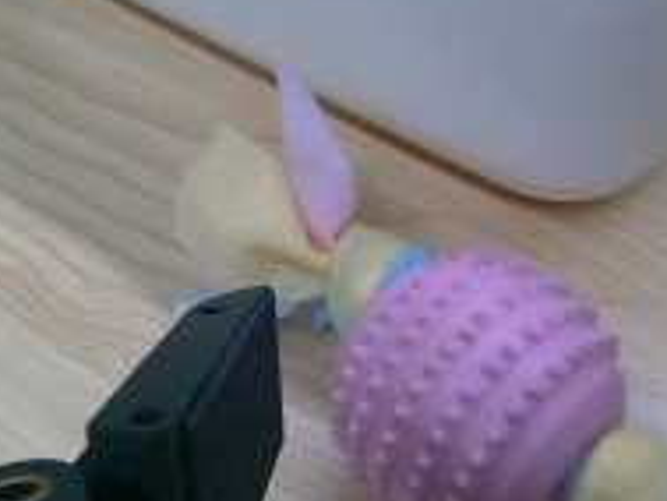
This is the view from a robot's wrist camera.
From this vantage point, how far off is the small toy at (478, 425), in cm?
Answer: approximately 12.2 cm
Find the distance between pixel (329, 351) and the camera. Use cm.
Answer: approximately 19.0 cm
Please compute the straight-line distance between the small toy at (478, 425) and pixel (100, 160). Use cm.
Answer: approximately 15.0 cm
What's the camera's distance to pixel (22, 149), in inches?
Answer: approximately 9.2 in
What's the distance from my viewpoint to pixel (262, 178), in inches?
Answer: approximately 6.6 in
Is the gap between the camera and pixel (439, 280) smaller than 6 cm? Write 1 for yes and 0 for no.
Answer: 0
